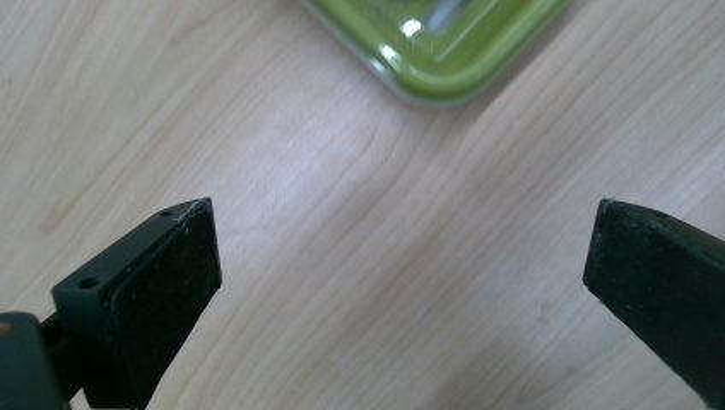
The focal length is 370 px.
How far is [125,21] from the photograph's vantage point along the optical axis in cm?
16.8

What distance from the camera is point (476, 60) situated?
118 millimetres

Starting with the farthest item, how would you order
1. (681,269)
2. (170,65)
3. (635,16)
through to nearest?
(170,65) > (635,16) > (681,269)

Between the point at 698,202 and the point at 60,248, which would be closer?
the point at 698,202

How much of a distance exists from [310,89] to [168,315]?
115 mm

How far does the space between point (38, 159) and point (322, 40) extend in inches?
6.00

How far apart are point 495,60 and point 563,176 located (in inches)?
2.52

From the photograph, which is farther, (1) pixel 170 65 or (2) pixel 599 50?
(1) pixel 170 65

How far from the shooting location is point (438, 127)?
0.512 feet

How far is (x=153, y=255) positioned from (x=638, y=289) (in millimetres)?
96

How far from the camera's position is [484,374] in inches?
6.52

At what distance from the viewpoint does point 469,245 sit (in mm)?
160

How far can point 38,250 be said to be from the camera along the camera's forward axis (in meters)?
0.19

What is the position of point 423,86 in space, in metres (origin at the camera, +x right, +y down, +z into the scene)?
(0.020, -0.039, 0.122)

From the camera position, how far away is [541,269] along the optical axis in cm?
15.7

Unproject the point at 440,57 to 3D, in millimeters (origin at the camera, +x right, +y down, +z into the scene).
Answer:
(31, -59, 147)

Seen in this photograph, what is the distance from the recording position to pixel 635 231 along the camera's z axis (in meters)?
0.08

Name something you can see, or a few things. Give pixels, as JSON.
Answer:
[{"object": "dish", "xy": [443, 58]}]
